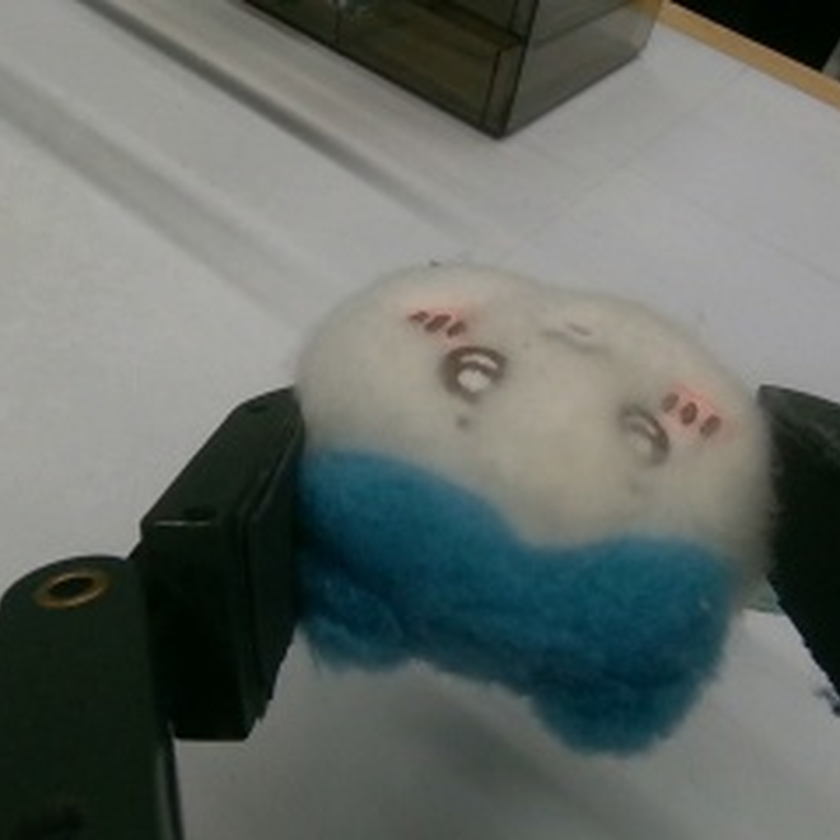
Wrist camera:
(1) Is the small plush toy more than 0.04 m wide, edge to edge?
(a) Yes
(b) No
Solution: a
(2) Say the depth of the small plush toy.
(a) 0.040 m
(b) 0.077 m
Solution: b
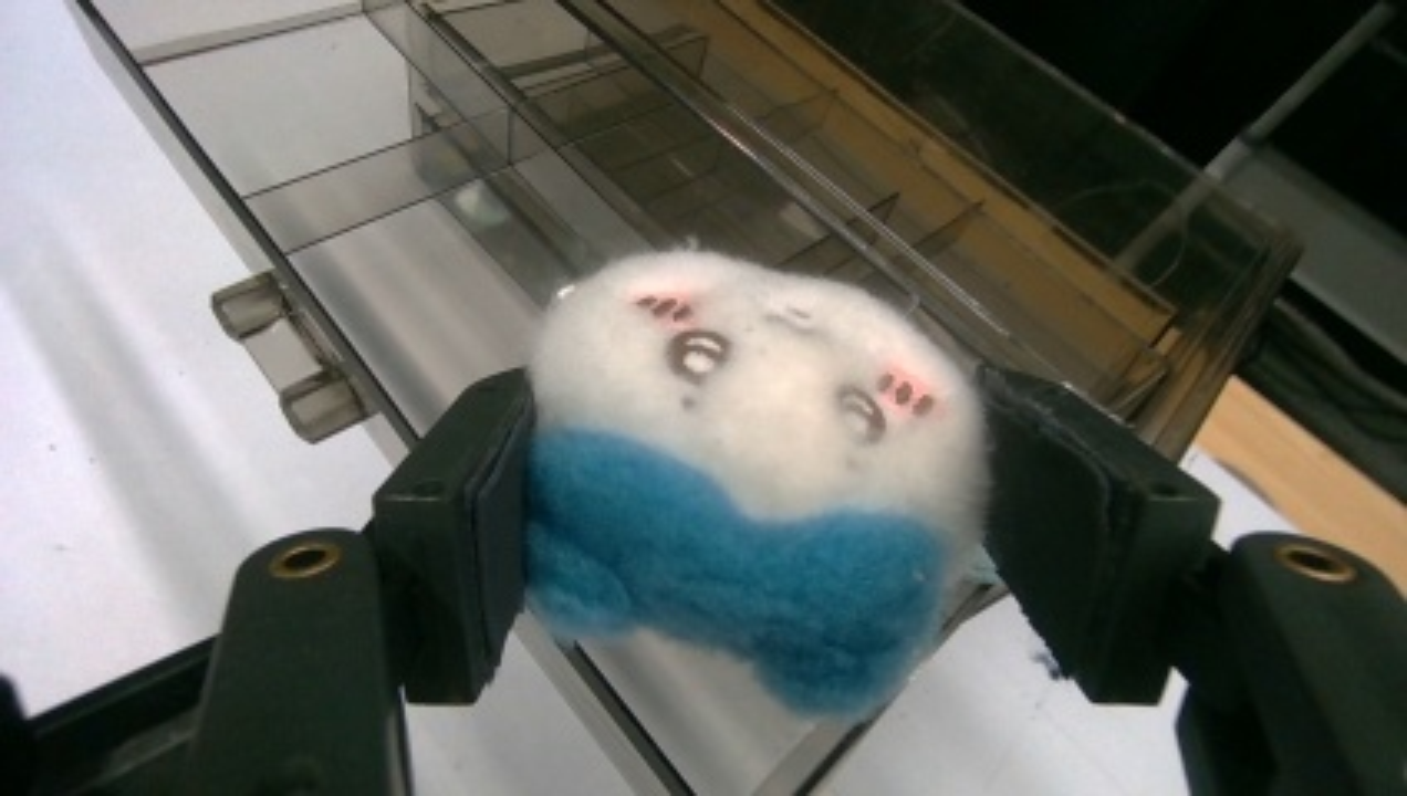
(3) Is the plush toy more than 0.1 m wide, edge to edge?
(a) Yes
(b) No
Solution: b
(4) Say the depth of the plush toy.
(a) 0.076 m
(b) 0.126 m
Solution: a
